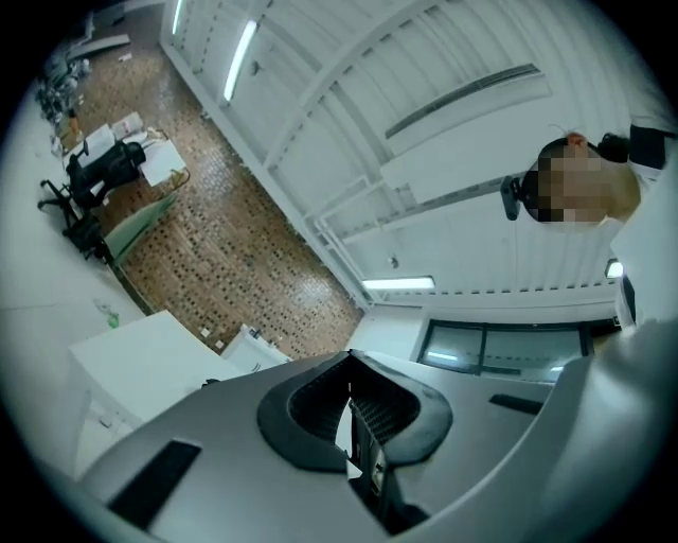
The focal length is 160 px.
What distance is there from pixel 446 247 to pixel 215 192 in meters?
3.211

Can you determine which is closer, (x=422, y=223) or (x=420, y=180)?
(x=420, y=180)

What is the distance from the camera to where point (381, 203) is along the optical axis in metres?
1.938

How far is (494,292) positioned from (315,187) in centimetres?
312.8

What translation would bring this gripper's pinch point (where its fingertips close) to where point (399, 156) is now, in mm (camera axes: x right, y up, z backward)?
(459, 1038, -1067)

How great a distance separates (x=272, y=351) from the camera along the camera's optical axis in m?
2.059

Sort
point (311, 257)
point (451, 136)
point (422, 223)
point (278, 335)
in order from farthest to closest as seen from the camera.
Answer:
point (311, 257) → point (278, 335) → point (422, 223) → point (451, 136)

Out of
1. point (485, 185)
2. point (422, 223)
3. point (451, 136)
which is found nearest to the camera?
point (451, 136)

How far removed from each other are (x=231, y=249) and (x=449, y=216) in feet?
9.017

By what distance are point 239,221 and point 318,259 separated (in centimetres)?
139.7

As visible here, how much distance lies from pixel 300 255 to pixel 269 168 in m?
1.570

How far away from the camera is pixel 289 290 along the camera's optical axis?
2416 mm

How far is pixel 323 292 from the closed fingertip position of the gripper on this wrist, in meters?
2.758

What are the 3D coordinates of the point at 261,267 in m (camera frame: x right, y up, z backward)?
(-1.215, 0.040, -2.155)

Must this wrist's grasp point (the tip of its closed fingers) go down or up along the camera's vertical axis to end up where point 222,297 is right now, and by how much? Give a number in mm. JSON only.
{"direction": "down", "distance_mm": 298}

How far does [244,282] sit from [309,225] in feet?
4.655

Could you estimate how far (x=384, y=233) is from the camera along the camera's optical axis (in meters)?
2.274

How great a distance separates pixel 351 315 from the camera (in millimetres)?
3187

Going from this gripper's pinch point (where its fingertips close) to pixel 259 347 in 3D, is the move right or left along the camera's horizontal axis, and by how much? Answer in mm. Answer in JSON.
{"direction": "left", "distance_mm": 991}

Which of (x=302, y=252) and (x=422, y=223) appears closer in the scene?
(x=422, y=223)

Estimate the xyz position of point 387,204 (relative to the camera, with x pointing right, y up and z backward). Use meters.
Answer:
(0.523, 0.838, -1.909)

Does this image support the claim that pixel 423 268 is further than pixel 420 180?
Yes

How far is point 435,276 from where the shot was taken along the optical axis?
229.6cm

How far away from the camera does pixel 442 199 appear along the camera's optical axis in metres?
1.502

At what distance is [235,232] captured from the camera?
1.946 metres

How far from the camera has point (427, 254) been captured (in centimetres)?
210.7

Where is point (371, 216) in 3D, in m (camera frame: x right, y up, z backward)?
(0.361, 0.756, -2.182)
